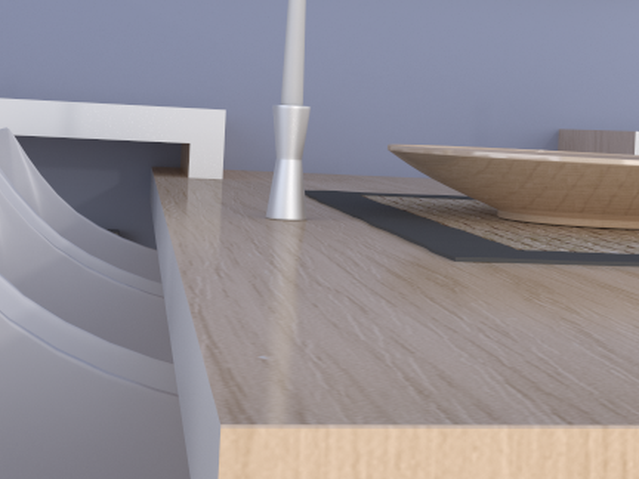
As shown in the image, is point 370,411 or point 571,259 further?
point 571,259

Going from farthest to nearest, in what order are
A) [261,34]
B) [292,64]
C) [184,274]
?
[261,34] → [292,64] → [184,274]

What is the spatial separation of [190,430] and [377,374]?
142mm

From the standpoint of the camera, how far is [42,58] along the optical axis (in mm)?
2712

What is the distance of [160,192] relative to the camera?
5.96 ft

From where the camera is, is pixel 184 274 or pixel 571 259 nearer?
pixel 184 274

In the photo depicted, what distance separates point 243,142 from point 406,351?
2190 mm

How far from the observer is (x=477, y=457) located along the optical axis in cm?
47

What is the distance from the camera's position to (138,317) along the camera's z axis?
162 centimetres

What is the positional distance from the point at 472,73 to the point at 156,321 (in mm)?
1402

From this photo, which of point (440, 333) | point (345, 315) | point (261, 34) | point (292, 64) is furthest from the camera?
point (261, 34)

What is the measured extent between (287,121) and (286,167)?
49mm

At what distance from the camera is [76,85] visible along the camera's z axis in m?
2.73

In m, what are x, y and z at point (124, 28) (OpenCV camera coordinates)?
(-0.40, -0.44, 2.73)

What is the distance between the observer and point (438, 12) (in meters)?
2.81

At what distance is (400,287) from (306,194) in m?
1.06

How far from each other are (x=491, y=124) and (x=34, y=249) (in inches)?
57.8

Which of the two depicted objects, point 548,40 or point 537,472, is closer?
point 537,472

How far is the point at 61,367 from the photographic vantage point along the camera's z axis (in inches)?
40.9

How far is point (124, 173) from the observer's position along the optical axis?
2757 millimetres

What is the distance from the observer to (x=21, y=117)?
7.44ft

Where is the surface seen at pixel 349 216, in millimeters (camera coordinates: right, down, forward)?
(35, -27, 1516)

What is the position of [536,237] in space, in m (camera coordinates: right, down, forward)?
(0.22, 0.00, 1.31)
